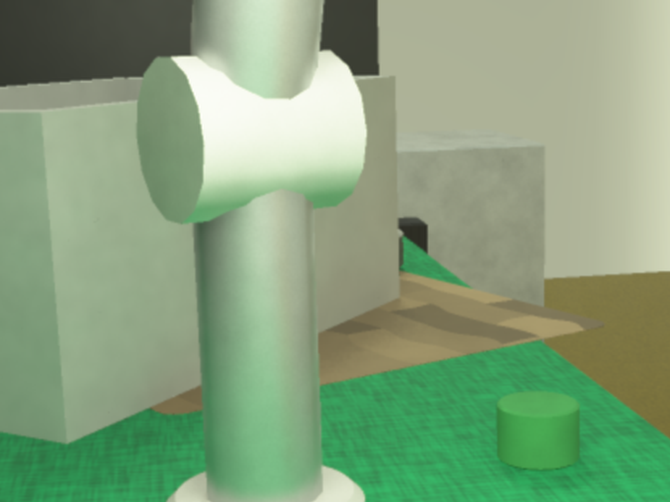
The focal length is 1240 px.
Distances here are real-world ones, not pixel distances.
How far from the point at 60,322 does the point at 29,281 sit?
2.6 centimetres

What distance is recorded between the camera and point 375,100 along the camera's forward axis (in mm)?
906

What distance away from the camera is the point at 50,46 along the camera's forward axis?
133.2 centimetres

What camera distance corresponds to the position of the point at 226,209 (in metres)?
0.424

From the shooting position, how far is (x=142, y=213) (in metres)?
0.680

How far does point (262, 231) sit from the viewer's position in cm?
42.8

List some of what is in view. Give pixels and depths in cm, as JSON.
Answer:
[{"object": "cylinder", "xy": [538, 430], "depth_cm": 57.4}]

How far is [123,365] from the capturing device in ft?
2.208

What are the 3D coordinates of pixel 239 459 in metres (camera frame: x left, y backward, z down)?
(0.034, -0.443, 0.075)

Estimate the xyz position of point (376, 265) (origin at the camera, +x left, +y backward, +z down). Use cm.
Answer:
(-3.1, -92.4, 1.1)

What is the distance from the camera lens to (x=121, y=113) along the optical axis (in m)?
0.660

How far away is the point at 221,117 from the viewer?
1.338 feet
